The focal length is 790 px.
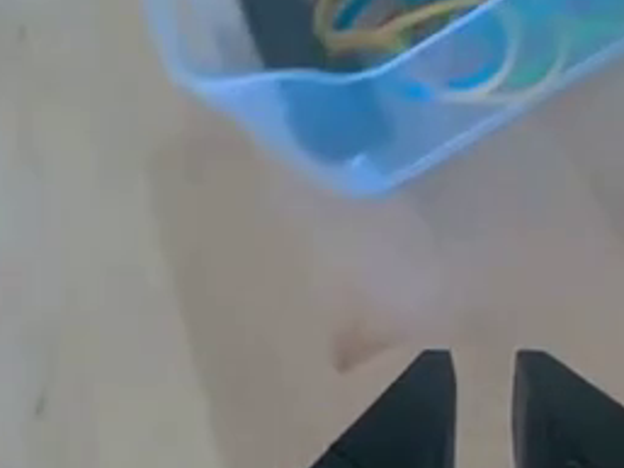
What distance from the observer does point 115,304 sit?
0.987 ft

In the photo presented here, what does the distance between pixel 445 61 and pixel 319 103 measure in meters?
0.04

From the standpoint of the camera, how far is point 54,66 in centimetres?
38.3

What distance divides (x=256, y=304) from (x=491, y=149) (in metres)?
0.09

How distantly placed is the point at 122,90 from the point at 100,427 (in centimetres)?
14.9

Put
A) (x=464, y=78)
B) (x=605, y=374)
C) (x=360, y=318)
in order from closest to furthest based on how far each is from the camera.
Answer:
(x=605, y=374) < (x=464, y=78) < (x=360, y=318)

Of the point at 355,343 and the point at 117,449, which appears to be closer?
the point at 355,343

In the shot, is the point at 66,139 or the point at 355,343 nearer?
the point at 355,343

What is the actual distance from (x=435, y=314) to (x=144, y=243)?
0.404 feet

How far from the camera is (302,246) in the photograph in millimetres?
274

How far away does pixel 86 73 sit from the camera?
14.58 inches

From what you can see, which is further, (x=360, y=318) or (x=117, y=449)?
(x=117, y=449)

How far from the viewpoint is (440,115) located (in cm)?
24.1

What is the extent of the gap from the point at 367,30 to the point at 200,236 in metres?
0.10

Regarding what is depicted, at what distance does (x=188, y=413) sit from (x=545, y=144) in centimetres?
14.6

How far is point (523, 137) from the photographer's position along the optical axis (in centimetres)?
25.2

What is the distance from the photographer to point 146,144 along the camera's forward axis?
33.2 cm

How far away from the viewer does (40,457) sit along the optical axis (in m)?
0.28

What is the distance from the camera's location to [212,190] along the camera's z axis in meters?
0.30

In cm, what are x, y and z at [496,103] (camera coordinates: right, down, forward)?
(5.9, -4.2, 24.8)

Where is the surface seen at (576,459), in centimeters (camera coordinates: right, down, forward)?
(2.6, 2.2, 7.4)

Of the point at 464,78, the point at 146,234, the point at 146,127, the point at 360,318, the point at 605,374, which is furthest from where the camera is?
the point at 146,127

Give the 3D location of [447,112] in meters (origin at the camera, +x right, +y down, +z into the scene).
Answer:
(0.042, -0.037, 0.242)
